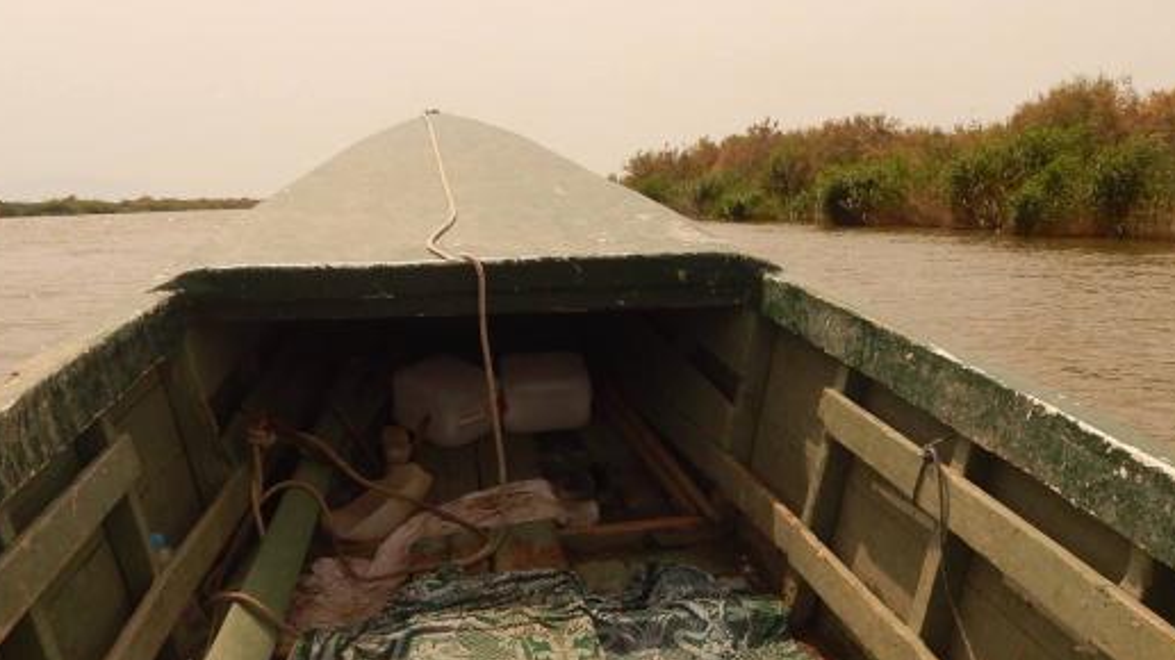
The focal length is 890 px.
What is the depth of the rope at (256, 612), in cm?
251.2
